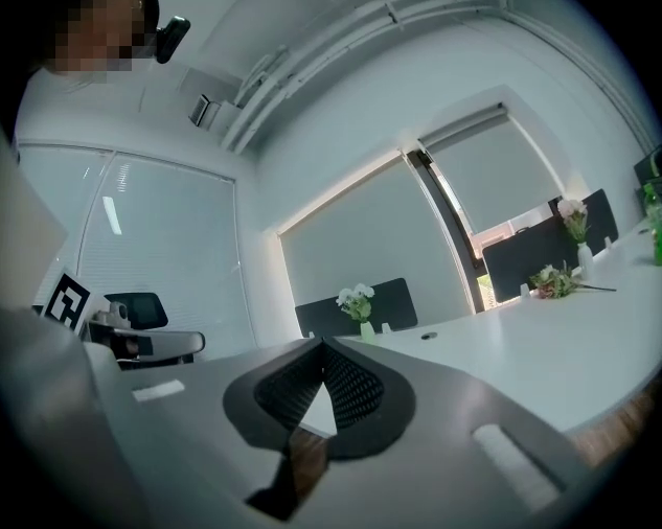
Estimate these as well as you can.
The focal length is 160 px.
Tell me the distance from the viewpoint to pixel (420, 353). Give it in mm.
422
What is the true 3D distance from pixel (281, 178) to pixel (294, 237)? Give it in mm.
546
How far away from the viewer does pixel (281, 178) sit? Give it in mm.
1253
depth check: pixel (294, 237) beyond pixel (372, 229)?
yes
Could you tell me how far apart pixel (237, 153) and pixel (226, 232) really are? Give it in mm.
1001
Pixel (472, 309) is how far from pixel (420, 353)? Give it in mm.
477
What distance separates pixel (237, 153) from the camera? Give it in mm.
1365
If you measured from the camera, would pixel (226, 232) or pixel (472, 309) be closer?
pixel (472, 309)
